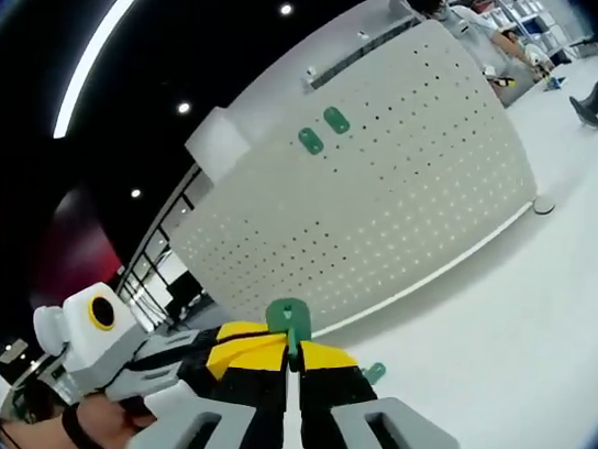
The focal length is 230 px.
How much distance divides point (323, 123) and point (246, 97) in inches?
114.42

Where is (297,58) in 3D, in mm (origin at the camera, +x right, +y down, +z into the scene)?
(-6, -2097, 2397)

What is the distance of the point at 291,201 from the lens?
0.386 meters

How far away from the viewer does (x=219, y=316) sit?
205.8 cm

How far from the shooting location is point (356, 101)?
0.309 m

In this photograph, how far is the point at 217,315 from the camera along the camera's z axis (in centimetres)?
206.4

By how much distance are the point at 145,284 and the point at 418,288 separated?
6182 millimetres

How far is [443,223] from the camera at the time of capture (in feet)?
1.092

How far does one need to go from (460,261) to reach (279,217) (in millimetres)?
335

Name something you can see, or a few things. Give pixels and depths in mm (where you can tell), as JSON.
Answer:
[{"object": "small green hook", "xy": [289, 320], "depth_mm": 124}, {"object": "white table", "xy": [531, 337]}]

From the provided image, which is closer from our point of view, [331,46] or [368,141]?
[368,141]

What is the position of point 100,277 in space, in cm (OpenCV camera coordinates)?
(-58.8, 15.1, 48.9)

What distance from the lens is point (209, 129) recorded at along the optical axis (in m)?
2.641

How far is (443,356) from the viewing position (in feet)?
0.709

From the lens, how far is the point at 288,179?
0.375m

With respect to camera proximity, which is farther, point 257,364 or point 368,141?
point 368,141

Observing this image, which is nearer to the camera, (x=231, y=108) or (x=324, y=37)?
(x=324, y=37)

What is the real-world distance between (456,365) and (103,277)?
820mm
